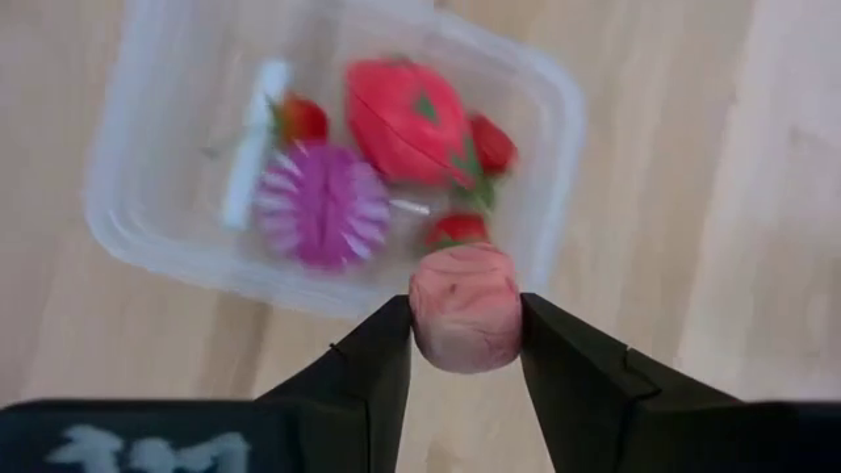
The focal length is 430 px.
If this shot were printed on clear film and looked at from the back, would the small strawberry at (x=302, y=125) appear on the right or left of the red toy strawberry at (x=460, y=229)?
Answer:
Right
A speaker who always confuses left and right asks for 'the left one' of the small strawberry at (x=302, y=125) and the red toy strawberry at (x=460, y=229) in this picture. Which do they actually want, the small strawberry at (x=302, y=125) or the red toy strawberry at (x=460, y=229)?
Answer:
The red toy strawberry
